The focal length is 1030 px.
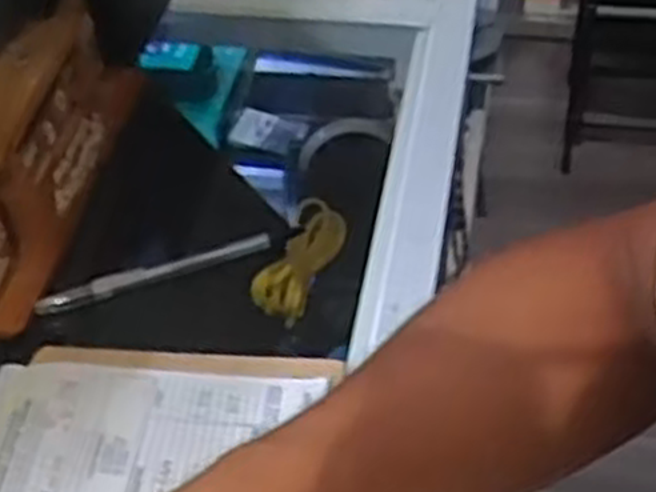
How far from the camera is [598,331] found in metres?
0.41

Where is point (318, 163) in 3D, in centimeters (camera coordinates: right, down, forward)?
(-0.9, -7.3, 91.0)

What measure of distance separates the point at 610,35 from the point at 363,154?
149.5 centimetres

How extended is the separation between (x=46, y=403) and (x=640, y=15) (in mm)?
2050

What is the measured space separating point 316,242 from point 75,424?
1.335 feet

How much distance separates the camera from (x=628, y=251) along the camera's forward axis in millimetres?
421

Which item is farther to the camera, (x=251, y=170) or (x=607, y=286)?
(x=251, y=170)

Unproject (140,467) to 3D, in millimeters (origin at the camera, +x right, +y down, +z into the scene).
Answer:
(-85, 101, 466)

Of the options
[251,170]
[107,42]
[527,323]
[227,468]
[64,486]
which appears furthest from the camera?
[251,170]

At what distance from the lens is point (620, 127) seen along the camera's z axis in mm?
2385

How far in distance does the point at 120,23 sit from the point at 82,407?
1.252ft

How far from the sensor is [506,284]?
0.42m

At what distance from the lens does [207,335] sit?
791 mm

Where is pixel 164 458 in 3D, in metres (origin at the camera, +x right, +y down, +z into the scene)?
(-0.075, 0.097, 0.469)

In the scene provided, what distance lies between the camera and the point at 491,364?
0.41 m

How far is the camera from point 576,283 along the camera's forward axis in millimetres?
419

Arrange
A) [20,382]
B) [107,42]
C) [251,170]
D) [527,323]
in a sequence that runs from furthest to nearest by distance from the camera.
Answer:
[251,170] > [107,42] > [20,382] > [527,323]

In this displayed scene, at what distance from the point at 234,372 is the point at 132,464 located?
6.8cm

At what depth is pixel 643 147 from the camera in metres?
2.45

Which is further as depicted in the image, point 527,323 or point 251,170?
point 251,170

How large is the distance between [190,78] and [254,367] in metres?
0.61

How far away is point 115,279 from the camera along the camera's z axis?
0.56 metres
